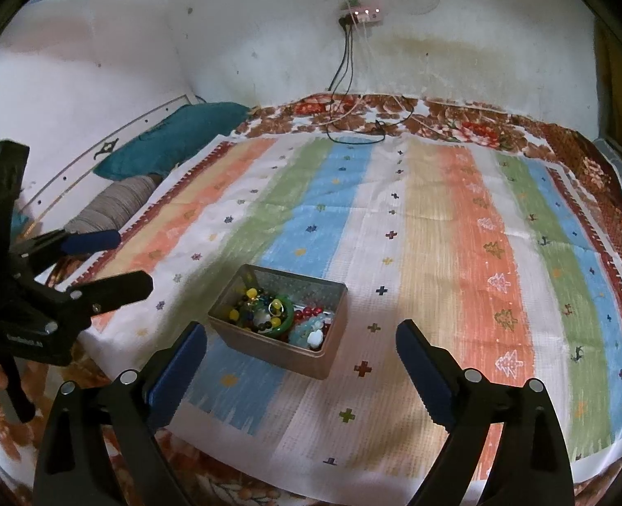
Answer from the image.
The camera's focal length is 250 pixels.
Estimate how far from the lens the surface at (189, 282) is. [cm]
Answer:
39.0 centimeters
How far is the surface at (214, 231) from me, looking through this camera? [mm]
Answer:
489 millimeters
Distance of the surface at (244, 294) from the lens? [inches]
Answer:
13.0 inches
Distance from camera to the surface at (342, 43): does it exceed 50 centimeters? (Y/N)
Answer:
Y
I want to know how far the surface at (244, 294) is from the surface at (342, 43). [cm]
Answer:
102.4 centimeters
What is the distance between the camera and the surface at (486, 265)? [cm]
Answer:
32.9 centimeters
